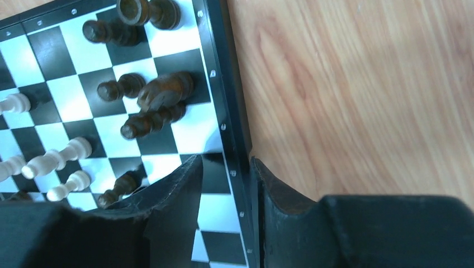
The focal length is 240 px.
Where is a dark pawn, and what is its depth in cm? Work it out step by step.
Location: (103, 32)
Edge pixels: (83, 32), (137, 32)
Size in pixels = 137 - 83 = 54 px
Physical size ~ 2.8 cm
Depth = focal length * physical size / size in pixels = 240 * 2.8 / 54 = 12.4 cm
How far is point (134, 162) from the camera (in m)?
0.176
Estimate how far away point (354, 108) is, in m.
0.135
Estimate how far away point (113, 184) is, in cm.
19.0
